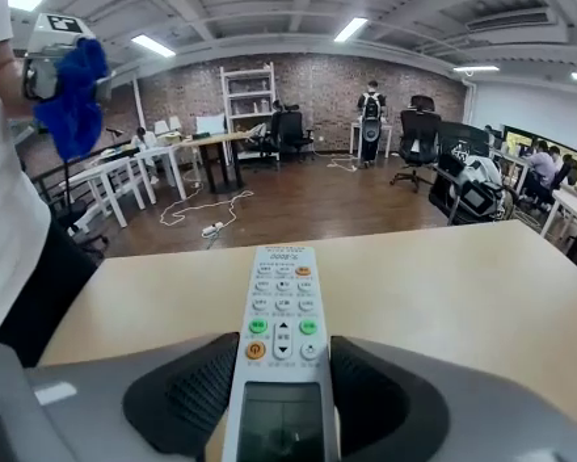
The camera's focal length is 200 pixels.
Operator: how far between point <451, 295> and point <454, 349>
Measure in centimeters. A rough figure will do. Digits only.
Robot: 7
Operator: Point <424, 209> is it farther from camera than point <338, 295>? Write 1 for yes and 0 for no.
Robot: 1
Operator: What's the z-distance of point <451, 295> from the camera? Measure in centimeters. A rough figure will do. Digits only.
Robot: 18
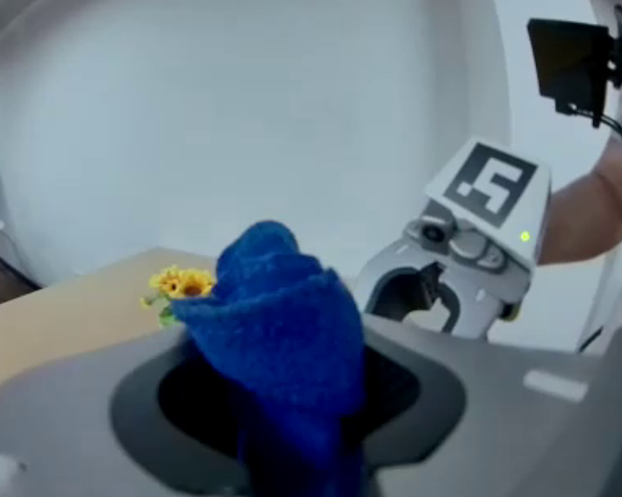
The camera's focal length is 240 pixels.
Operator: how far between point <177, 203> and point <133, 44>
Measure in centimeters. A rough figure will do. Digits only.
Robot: 87
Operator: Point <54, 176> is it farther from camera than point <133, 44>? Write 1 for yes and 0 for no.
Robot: 1
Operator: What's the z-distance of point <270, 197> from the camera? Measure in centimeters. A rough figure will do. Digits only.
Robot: 92
